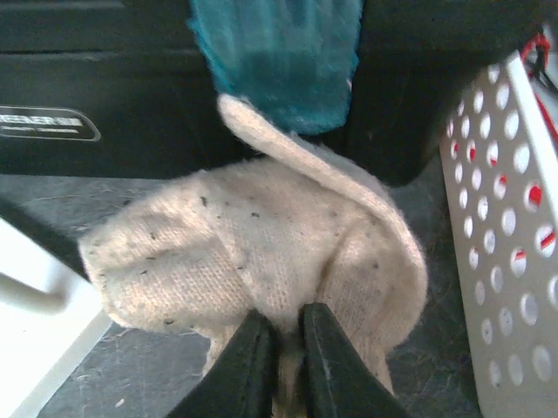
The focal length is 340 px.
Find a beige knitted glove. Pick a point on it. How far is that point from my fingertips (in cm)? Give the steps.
Where the fingertips would meet: at (279, 324), depth ≈ 9.6 cm
Beige knitted glove: at (289, 230), depth ≈ 10.6 cm
Ahead = object depth - fingertip depth = 10.6 - 9.6 = 1.0 cm
Right of the fingertips ≈ 0.3 cm
Down from the fingertips ≈ -2.6 cm
Straight-line distance = √(ahead² + right² + down²) = √(1.0² + 0.3² + (-2.6)²) = 2.8 cm
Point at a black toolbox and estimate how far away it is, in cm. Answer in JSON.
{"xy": [107, 93], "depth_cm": 12.8}
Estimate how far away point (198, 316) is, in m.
0.101
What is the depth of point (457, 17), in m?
0.090
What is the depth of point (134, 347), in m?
0.151
